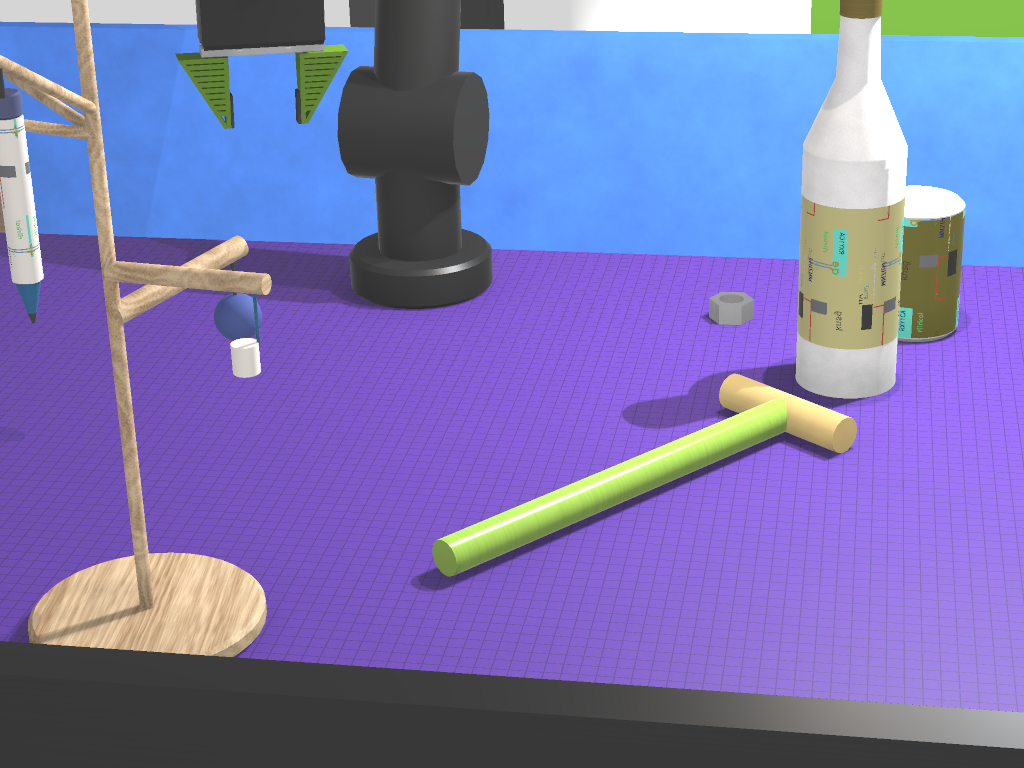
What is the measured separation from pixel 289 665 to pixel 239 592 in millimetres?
604

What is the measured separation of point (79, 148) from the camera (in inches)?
83.15

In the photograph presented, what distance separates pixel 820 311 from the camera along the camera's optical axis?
1.509 metres

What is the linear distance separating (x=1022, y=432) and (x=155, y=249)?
828 mm

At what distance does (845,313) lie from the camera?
150.0cm

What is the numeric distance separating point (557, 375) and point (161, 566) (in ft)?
1.356

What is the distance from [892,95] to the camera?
6.374 feet

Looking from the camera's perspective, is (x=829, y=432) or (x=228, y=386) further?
(x=228, y=386)

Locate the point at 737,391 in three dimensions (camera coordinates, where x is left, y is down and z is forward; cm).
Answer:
(-16.6, 0.6, 149.3)

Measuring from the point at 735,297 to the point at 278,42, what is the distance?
0.482 m

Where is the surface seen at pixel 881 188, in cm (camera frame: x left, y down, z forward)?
(-26.7, -14.1, 146.4)

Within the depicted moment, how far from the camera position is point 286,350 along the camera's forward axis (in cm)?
164.4

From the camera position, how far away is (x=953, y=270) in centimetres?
160.7

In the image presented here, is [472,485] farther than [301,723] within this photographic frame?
Yes

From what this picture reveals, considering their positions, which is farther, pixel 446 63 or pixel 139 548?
pixel 446 63

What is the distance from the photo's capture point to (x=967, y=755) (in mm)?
604

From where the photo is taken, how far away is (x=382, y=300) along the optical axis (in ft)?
5.652
